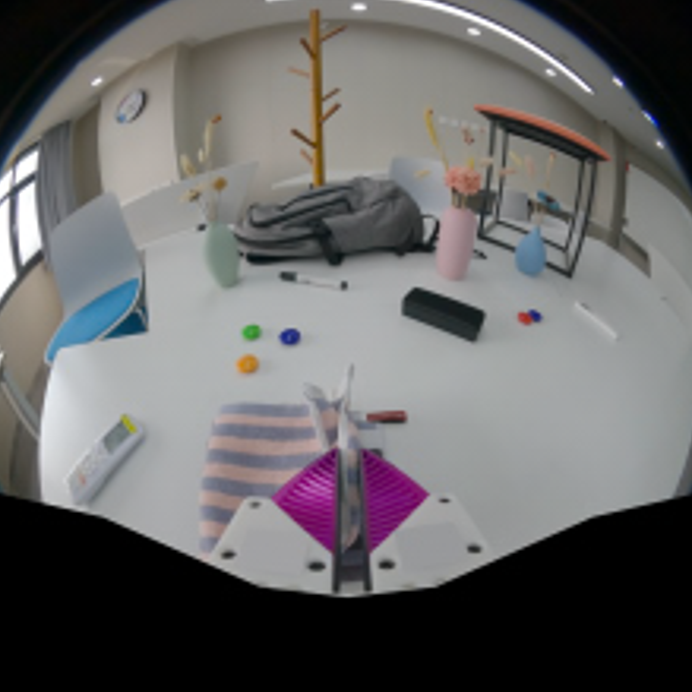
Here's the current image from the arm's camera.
What's the depth to pixel (560, 282)?
0.579 metres
Less than 0.6 metres from the camera: is that where pixel (181, 229) is? (Y/N)
N
What's the straight distance from pixel (175, 165) over to pixel (134, 276)?
1.603 metres
Please determine how far apart pixel (181, 229) and pixel (478, 244) are.
1.442 metres
I'd like the distance from the camera to pixel (175, 165).
1.573 metres
